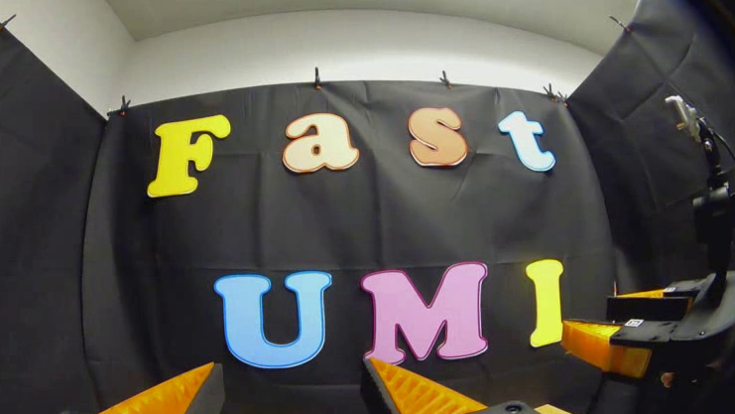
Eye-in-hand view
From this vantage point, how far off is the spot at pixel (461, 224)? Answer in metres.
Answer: 0.936 m.
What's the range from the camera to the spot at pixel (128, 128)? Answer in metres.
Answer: 0.921 m.
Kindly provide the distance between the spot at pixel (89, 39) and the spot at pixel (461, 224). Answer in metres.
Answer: 2.206 m.
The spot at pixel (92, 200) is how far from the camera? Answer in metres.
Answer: 0.772 m.
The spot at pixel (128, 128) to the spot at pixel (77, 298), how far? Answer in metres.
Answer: 0.744 m.
